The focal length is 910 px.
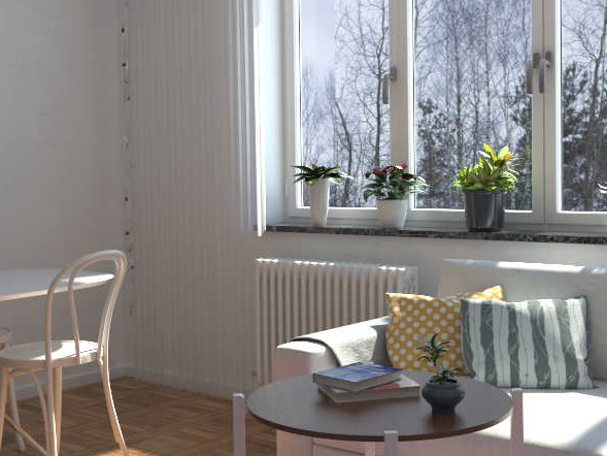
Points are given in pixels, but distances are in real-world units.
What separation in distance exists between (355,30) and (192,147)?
3.55 feet

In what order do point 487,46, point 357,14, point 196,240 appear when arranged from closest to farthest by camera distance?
1. point 487,46
2. point 357,14
3. point 196,240

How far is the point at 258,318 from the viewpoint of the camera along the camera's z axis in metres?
4.52

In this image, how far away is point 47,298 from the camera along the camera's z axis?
3.37 meters

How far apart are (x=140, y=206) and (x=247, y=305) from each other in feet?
3.14

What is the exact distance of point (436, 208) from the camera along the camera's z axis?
4.38 meters

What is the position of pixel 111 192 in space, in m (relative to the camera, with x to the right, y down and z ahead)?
(-1.13, -0.21, 5.43)

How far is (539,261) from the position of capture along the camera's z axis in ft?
12.4

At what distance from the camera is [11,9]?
16.0 feet

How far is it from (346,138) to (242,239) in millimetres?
750

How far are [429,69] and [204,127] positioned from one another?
1281 millimetres

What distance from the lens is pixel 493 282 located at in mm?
3523

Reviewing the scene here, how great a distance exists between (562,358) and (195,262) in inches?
95.3

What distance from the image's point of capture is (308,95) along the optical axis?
4.85 meters

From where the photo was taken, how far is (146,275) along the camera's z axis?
17.3 ft

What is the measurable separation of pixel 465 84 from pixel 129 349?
2607mm

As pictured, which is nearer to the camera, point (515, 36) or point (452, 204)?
point (515, 36)

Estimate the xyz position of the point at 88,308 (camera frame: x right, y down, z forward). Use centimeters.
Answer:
(-125, 47, 532)

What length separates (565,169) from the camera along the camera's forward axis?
3.95 metres

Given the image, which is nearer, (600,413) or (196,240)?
(600,413)

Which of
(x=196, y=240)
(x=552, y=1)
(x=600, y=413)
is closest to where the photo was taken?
(x=600, y=413)

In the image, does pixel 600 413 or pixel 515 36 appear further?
pixel 515 36

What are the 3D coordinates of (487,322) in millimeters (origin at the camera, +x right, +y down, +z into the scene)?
(646, 330, 3200)
